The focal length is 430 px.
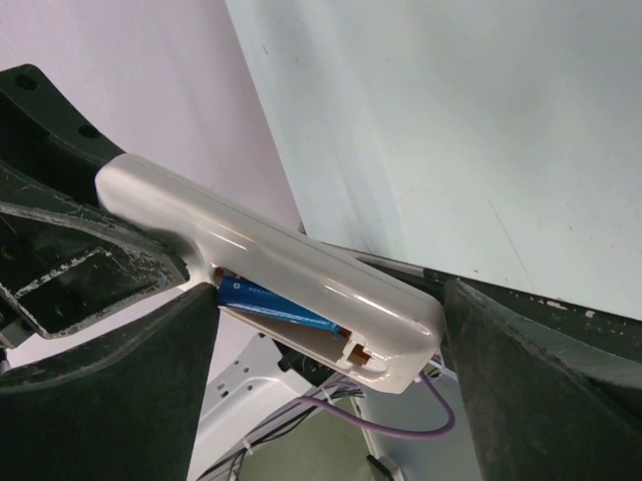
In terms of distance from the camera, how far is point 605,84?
0.21 metres

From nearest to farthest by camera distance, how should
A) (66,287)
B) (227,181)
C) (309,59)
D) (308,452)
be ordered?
(66,287) < (309,59) < (227,181) < (308,452)

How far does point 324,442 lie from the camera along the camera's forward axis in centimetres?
87.1

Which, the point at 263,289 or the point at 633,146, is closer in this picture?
the point at 263,289

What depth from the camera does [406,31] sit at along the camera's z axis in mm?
317

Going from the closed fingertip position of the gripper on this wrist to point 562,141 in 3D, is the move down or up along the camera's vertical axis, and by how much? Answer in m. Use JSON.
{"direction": "up", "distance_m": 0.074}

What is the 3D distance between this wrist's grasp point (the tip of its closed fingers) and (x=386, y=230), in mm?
323

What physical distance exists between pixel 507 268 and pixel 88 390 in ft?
1.01

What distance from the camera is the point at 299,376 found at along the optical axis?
16.00 inches

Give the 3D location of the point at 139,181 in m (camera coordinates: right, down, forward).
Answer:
(-0.060, -0.020, 0.145)

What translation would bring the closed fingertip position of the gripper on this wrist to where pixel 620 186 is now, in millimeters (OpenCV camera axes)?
(154, -46, 71)

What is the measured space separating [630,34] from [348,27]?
24.3 centimetres

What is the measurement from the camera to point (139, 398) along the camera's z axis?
8.9cm

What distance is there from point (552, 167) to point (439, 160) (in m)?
0.10

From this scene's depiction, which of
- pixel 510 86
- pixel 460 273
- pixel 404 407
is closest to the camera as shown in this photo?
pixel 510 86

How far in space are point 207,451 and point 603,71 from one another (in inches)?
16.70

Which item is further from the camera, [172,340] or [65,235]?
[65,235]

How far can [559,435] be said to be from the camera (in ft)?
0.24

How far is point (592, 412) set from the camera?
0.208 feet

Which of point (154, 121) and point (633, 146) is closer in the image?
point (633, 146)

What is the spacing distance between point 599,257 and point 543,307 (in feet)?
0.22

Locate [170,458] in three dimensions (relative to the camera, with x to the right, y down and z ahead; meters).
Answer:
(-0.037, 0.053, 0.104)

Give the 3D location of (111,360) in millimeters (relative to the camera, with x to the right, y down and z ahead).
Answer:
(-39, 23, 82)

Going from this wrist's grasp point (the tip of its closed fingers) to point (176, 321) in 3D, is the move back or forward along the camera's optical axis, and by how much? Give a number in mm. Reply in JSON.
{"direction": "back", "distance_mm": 41}

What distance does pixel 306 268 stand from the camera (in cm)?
13.7

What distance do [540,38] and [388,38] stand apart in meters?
0.14

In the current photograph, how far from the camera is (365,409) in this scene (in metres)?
0.81
